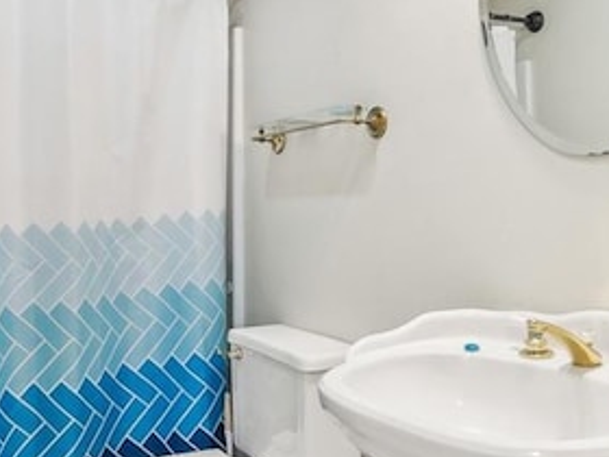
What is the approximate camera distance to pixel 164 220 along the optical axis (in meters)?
2.18

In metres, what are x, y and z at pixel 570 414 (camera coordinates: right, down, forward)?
(0.43, 0.30, 1.07)

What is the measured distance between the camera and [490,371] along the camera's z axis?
47.0 inches

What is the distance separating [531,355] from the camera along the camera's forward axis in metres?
1.16

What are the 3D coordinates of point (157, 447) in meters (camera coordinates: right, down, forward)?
(-0.45, 0.68, 2.18)

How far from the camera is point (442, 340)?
1326mm

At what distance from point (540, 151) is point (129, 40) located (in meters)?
1.41

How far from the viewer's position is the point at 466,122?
4.65ft

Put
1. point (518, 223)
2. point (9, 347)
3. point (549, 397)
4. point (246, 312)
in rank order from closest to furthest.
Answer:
point (549, 397) → point (518, 223) → point (9, 347) → point (246, 312)

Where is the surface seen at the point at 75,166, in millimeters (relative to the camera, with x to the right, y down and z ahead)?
(-685, -192, 2060)

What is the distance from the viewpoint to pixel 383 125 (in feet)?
5.45

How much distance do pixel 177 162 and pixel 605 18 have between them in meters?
1.44

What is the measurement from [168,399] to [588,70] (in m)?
1.62

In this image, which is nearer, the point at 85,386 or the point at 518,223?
the point at 518,223

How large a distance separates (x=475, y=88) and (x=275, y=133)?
2.69 feet

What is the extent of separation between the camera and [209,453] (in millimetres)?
2001

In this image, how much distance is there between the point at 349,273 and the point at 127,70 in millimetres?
974

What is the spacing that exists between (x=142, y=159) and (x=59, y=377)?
2.27ft

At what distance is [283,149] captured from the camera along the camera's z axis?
2.12 metres

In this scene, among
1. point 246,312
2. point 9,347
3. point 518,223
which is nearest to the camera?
point 518,223

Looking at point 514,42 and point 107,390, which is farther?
point 107,390

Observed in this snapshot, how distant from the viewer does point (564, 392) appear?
1.08 m
